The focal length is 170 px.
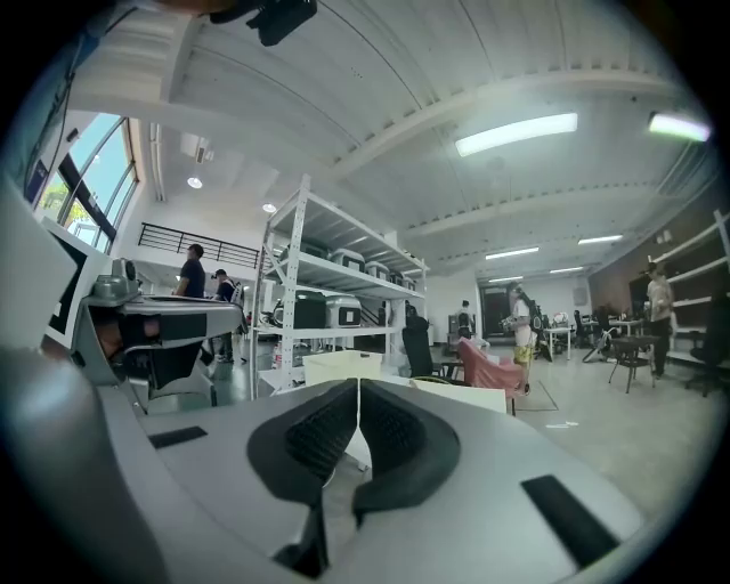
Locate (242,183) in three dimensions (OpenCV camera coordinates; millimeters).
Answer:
(-2605, -2413, 2899)

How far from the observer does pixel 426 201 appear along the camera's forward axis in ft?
7.745

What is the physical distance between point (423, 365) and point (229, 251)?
7.006 m

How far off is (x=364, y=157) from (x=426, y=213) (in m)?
1.598

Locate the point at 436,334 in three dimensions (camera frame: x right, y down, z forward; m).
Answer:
(2.455, 1.357, 5.377)

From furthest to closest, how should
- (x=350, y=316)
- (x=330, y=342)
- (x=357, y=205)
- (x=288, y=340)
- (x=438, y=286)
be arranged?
(x=438, y=286), (x=330, y=342), (x=357, y=205), (x=350, y=316), (x=288, y=340)

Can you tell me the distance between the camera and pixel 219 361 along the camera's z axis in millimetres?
2378

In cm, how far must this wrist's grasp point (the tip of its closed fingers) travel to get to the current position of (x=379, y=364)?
81.4

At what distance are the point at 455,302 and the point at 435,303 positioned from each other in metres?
0.674

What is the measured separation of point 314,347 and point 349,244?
3.676 metres

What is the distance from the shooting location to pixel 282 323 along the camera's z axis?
103.2 cm

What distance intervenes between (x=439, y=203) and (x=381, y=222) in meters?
0.983

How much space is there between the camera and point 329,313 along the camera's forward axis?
126.7 centimetres

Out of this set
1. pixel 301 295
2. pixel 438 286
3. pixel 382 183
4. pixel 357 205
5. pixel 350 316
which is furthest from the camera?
pixel 438 286

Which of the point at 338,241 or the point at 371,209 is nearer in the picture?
the point at 338,241

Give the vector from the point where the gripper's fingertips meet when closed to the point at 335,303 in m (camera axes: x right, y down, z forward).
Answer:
(-0.193, 0.023, 1.179)

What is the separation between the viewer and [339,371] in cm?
62.0

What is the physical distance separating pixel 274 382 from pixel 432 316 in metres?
5.413

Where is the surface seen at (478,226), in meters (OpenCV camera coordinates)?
(2.245, -1.310, 2.833)

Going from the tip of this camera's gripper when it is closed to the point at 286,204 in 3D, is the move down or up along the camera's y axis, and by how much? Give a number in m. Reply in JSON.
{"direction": "up", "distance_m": 0.698}

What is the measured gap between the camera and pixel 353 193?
85.19 inches

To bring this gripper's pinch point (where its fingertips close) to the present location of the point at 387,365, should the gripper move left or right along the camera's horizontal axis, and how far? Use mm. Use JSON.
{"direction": "right", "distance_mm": 268}

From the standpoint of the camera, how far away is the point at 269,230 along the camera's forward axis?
4.180 feet

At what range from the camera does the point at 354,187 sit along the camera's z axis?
2.145 meters

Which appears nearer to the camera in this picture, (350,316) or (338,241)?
(350,316)

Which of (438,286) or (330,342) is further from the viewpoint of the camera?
(438,286)

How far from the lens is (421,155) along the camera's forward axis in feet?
5.160
